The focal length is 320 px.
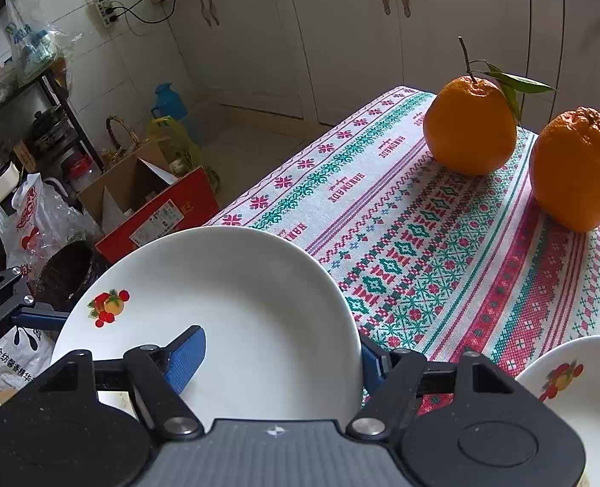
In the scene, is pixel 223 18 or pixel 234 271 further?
pixel 223 18

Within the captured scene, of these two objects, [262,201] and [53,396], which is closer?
[53,396]

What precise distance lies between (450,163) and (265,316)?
0.611 feet

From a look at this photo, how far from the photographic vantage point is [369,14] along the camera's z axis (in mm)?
740

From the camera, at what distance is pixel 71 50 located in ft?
2.486

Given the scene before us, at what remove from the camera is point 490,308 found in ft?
0.530

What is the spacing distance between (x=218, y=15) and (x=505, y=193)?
53.55 inches

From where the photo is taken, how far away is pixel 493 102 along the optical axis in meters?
0.182

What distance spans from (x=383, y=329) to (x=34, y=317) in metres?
0.216

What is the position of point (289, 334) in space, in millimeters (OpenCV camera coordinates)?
(-5, 43, 146)

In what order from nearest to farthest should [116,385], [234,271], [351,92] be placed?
1. [116,385]
2. [234,271]
3. [351,92]

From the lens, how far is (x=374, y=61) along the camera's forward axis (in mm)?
861

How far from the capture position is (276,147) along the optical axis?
53.28 inches

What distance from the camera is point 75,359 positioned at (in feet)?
0.241

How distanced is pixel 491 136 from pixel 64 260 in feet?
3.325

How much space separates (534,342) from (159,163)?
3.304ft

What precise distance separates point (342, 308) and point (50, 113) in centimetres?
141.7

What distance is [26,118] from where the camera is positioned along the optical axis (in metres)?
0.954

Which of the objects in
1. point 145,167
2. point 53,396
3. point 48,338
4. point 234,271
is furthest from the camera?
point 145,167

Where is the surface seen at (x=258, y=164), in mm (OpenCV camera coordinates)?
(-170, -333, 1294)

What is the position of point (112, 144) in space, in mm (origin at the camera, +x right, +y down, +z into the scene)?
(-935, -517, 1352)

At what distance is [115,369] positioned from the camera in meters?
0.079

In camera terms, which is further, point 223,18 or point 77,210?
point 223,18
